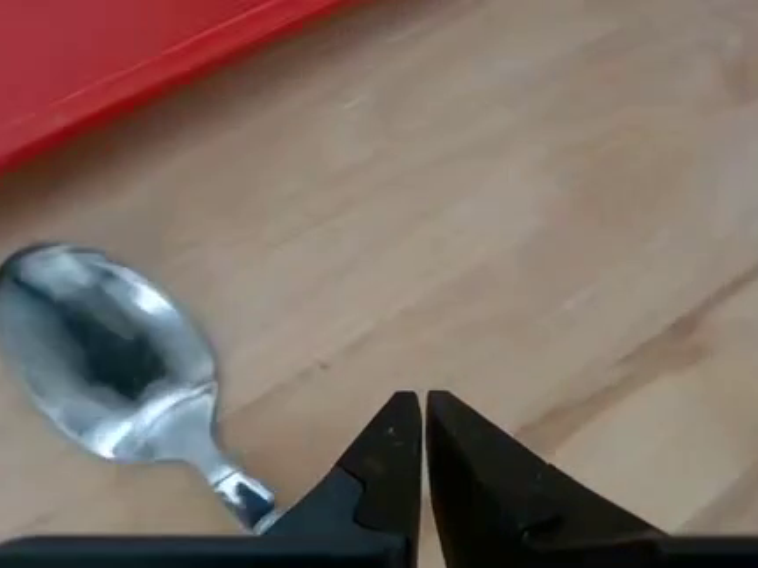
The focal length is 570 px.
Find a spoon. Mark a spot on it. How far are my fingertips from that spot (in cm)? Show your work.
Where the fingertips would meet: at (416, 421), depth ~ 11.0 cm
Spoon: at (106, 352), depth ~ 14.4 cm
Ahead = object depth - fingertip depth = 14.4 - 11.0 = 3.4 cm
Right of the fingertips ~ -7.5 cm
Down from the fingertips ~ -1.1 cm
Straight-line distance = sqrt(ahead**2 + right**2 + down**2) = sqrt(3.4**2 + (-7.5)**2 + (-1.1)**2) = 8.3 cm
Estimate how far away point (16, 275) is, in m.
0.144
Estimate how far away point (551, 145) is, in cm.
18.7
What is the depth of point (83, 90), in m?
0.170
